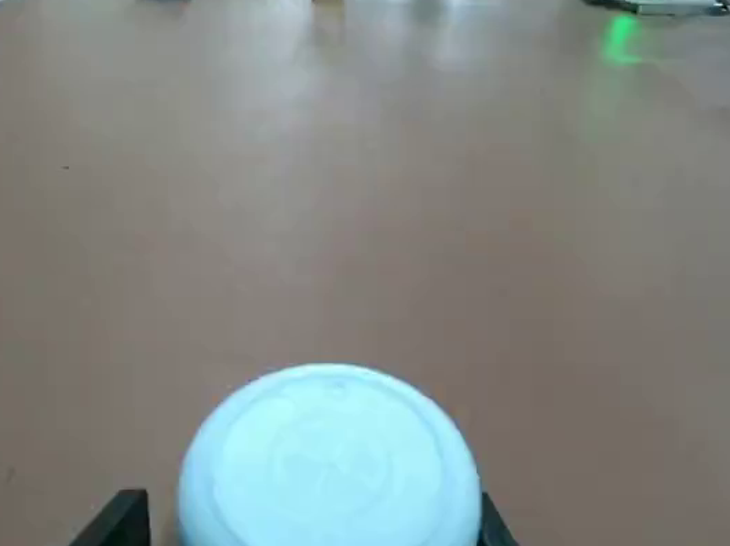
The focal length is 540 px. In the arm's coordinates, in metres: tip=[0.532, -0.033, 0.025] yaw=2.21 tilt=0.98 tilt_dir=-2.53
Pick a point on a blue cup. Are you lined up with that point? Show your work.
Blue cup: at (332, 484)
Going straight down, the gripper lands at: (307, 499)
Offset right in the picture ≈ 0.007 m
Offset up in the picture ≈ -0.028 m, ignoring height (the point only appears above the landing spot because of the viewpoint)
Picture right, in the arm's axes = (cos(yaw), sin(yaw)) = (cos(2.21), sin(2.21)) = (-0.597, 0.803)
Picture up, in the arm's axes = (-sin(yaw), cos(yaw)) = (-0.803, -0.597)
Move = offset right × picture right + offset up × picture up = 0.007 × (-0.597, 0.803) + (-0.028) × (-0.803, -0.597) = (0.018, 0.022) m
Goal = tip + move = (0.532, -0.033) + (0.018, 0.022) = (0.550, -0.011) m
Length of the move = √(0.018² + 0.022²) = 0.028 m
Lined up (within 0.02 m)? 0.028 ≥ 0.02, so no
